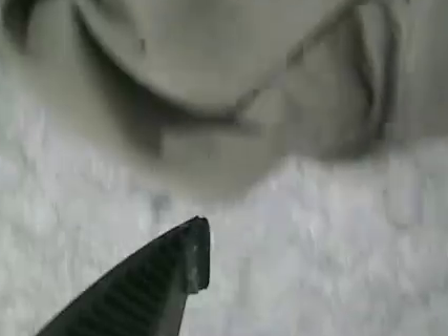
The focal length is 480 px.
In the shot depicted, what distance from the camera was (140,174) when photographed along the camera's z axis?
206 mm

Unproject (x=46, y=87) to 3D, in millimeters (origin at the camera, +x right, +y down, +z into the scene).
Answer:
(-70, -32, 189)

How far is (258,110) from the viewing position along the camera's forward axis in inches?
7.82

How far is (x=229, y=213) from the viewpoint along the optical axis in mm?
215

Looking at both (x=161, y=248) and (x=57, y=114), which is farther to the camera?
(x=57, y=114)

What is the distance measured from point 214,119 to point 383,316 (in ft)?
0.427

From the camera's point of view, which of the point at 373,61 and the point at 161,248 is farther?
the point at 373,61

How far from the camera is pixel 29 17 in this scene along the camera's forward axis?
18.5cm

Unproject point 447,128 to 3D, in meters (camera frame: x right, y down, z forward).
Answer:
(0.095, -0.017, 0.202)

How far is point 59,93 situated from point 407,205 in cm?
15.8

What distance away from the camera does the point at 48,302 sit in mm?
227

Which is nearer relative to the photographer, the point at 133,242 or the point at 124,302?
the point at 124,302

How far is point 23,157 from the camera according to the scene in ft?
0.661

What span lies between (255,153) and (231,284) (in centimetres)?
6.6

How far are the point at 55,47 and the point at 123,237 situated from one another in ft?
0.284

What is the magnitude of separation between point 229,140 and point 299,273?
7.4 centimetres

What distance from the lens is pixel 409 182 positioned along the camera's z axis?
0.695 ft

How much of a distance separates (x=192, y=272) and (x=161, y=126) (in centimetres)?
9.1

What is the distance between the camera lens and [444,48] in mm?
188

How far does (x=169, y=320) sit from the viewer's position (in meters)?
0.105

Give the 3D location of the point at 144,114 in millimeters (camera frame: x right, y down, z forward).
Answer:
(-33, -22, 199)
